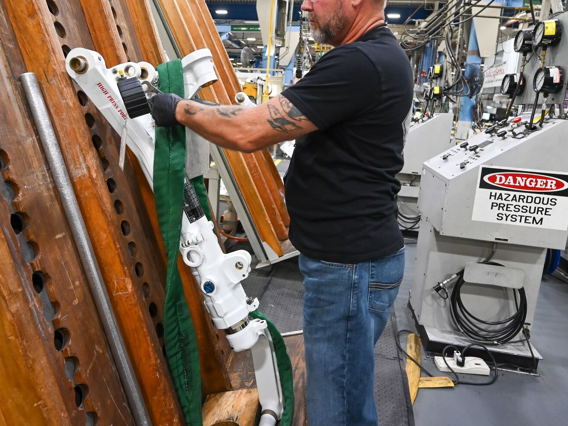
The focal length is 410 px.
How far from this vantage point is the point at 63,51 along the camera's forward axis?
3.39 feet

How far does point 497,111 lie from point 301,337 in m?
5.91

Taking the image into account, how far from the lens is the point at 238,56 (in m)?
12.4

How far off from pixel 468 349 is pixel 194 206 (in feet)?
7.00

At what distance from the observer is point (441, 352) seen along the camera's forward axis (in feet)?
8.44

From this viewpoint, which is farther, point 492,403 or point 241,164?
point 241,164

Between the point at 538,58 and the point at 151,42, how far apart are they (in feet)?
7.33

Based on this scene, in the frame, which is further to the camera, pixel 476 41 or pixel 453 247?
pixel 476 41

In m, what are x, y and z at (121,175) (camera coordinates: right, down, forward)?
(-0.46, -0.11, 1.18)

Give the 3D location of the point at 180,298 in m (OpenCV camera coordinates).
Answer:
(-0.27, 0.23, 1.13)

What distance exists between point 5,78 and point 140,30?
69 cm

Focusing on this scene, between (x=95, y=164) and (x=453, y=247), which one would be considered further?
(x=453, y=247)

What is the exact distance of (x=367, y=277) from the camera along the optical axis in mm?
1203

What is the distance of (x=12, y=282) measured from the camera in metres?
0.83

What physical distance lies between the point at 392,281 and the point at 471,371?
61.6 inches

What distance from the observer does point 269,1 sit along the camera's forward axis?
16.5 feet

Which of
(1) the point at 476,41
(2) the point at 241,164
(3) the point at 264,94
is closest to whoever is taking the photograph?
(2) the point at 241,164

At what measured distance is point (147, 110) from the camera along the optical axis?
0.99m

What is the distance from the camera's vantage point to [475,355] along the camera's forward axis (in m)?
2.52

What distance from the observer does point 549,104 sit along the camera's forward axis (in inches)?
89.1

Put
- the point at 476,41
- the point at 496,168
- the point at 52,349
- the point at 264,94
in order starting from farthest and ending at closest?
the point at 476,41 > the point at 264,94 > the point at 496,168 > the point at 52,349

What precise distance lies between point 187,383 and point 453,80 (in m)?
5.51

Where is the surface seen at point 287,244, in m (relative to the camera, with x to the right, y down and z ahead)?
(0.04, 0.24, 3.28)
